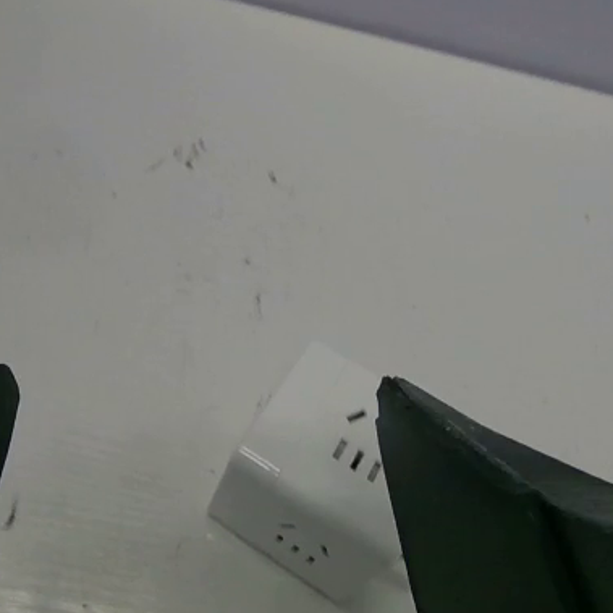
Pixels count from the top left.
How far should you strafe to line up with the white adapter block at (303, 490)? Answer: right: 3.2 cm
